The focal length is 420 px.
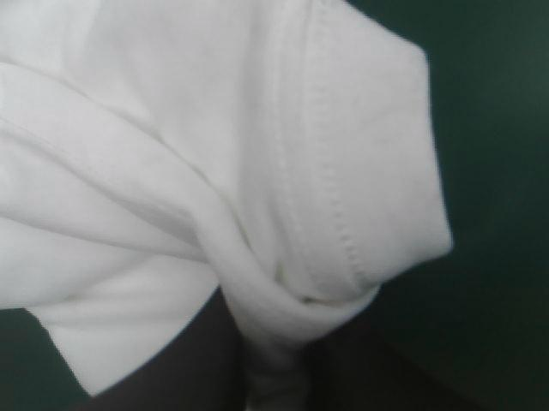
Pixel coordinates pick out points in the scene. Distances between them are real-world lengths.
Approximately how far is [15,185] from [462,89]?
118mm

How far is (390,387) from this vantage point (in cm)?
6.5

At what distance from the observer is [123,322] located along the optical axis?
13.4cm

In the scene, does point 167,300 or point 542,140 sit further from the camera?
point 167,300

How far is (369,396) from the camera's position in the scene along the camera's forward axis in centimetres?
6.3

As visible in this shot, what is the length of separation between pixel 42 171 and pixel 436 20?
0.353 ft

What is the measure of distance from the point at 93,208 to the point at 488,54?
4.13 inches

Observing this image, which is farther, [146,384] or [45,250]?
[45,250]

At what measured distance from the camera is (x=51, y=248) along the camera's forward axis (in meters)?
0.129

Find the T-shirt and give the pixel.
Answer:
(214, 128)

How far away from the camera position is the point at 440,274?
0.105m

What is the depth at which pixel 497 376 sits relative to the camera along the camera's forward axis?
10.1 centimetres

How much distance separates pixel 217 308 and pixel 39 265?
70 mm

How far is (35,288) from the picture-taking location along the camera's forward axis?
0.434ft

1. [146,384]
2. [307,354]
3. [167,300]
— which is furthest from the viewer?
[167,300]

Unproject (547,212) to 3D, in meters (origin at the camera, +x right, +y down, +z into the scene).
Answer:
(0.059, 0.006, 0.092)

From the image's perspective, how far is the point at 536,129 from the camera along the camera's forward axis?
91 mm

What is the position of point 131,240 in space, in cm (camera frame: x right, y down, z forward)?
(-3.9, 1.5, 11.7)
